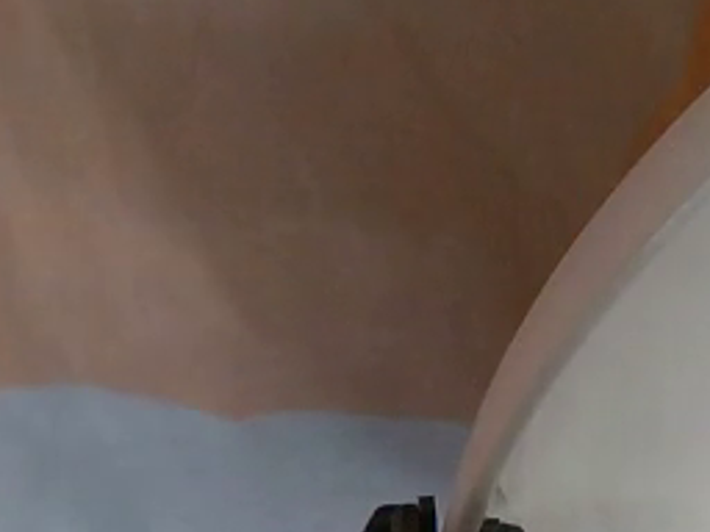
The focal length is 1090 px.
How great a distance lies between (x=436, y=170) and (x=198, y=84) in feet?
0.13

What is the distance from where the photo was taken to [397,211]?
176 mm

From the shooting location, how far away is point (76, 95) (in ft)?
0.51

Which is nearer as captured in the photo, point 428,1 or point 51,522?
point 428,1

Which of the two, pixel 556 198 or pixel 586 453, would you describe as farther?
pixel 556 198

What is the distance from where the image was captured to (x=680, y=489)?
0.531ft

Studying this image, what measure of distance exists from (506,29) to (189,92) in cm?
4.6

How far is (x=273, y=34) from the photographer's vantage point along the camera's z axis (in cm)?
15.7

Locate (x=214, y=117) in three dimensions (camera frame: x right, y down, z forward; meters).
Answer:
(-0.019, -0.020, 0.161)

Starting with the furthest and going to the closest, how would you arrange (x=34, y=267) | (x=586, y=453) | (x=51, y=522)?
(x=51, y=522)
(x=34, y=267)
(x=586, y=453)

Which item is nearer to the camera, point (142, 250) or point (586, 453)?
point (586, 453)

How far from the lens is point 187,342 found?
17.9 cm

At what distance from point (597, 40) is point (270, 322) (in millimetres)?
68

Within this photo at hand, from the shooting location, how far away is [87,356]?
0.18 metres

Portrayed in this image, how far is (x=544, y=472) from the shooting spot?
14.1 cm

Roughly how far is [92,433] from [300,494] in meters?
0.04

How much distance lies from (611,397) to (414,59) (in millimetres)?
58

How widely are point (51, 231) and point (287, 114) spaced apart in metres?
0.04

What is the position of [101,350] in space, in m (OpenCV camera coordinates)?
(-0.039, 0.014, 0.176)

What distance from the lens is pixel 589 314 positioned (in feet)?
0.34

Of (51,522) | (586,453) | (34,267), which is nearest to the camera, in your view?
(586,453)

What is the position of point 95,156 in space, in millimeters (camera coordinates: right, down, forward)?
(-35, -15, 160)

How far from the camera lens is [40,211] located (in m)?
0.16
